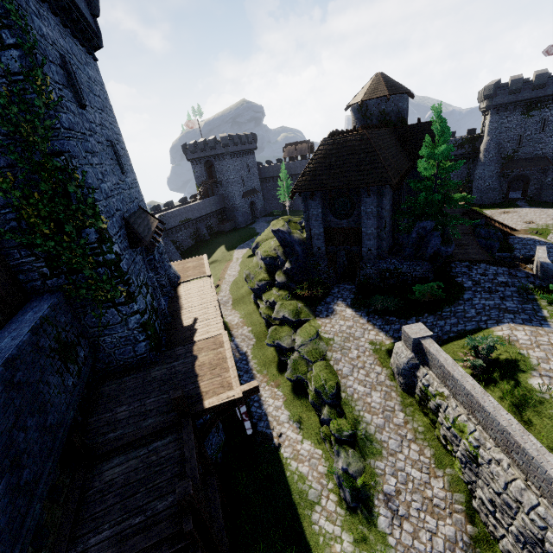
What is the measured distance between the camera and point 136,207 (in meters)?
15.2

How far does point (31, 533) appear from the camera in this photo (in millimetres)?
5621

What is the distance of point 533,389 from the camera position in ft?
32.4

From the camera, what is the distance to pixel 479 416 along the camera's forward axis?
9805 millimetres

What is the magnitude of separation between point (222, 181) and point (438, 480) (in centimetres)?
5495

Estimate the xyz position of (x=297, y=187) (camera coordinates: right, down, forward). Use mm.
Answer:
(1543, -6519, 20156)

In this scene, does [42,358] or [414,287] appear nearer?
[42,358]

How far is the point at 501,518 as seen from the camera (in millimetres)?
8781

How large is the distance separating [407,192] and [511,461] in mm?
24696

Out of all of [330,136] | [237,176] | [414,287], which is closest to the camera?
[414,287]

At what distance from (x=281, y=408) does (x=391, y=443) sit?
5986 mm

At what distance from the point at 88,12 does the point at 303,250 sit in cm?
1836

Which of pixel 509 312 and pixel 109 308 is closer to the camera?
pixel 109 308

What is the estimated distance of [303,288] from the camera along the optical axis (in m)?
20.8

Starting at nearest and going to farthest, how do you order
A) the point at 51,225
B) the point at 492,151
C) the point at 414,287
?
the point at 51,225 < the point at 414,287 < the point at 492,151

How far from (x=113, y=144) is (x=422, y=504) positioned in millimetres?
20410

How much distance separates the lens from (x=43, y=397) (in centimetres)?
715

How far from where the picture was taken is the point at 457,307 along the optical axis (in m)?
15.4

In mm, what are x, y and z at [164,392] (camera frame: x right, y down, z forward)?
(-4069, 4226, 10055)

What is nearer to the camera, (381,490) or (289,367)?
(381,490)

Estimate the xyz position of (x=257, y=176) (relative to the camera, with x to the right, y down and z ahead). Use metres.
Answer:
(-4.32, -22.16, 61.41)

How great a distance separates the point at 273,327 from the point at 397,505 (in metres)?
11.6

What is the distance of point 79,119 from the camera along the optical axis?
1002 centimetres
